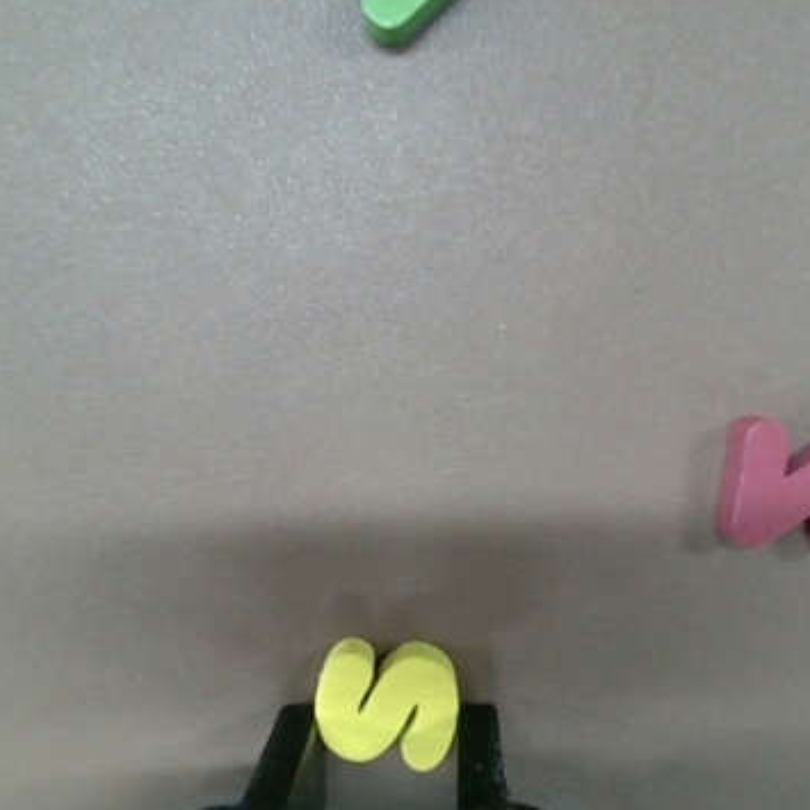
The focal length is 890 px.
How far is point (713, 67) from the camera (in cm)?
15.2
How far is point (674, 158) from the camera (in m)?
0.153
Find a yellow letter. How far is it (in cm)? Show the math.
Position in the image: (416, 692)
Opposite edges: (315, 702), (457, 707)
Span in pixels = sqrt((457 - 315)**2 + (707 - 702)**2) = 142 px
Physical span ~ 2.4 cm
Distance = focal length * physical span / span in pixels = 890 * 2.4 / 142 = 15.0 cm
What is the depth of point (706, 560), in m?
0.160
